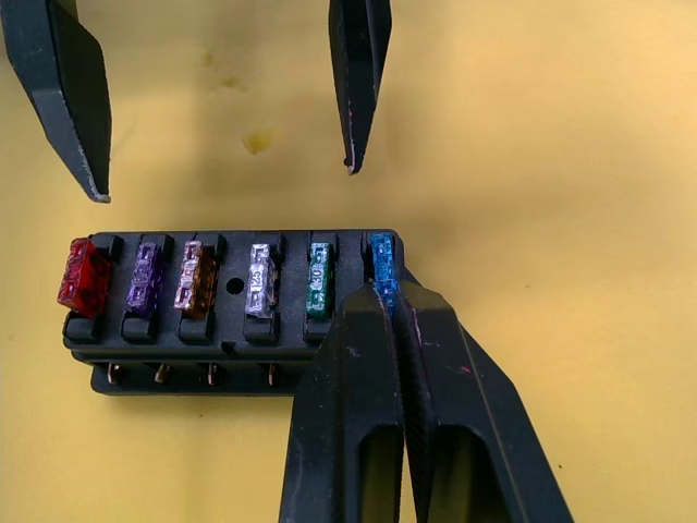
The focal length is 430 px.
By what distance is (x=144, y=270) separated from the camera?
0.109m

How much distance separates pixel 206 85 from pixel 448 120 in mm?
101

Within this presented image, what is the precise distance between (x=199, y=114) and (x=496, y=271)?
0.423 feet

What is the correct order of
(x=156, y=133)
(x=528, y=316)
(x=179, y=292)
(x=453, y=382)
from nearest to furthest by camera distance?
(x=453, y=382)
(x=179, y=292)
(x=528, y=316)
(x=156, y=133)

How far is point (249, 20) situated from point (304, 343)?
161mm

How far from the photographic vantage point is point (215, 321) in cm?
11.0

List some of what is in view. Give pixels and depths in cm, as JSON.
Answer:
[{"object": "blue fuse", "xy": [381, 259], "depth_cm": 10.7}]

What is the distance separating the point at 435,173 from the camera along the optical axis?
0.512ft

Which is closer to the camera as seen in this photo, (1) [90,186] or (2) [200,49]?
(1) [90,186]

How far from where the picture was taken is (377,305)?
0.083 m

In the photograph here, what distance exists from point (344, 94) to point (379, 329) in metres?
0.074

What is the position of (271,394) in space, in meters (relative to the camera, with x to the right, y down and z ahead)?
(-0.022, 0.038, 0.121)

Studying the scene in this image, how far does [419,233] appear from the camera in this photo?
146 mm

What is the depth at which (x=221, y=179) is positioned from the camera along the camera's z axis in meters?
0.159

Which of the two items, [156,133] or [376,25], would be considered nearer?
[376,25]

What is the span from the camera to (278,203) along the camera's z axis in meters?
0.154

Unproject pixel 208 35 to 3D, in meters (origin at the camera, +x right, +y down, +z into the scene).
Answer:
(-0.063, -0.102, 0.191)

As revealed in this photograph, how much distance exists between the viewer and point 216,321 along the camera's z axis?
110 millimetres
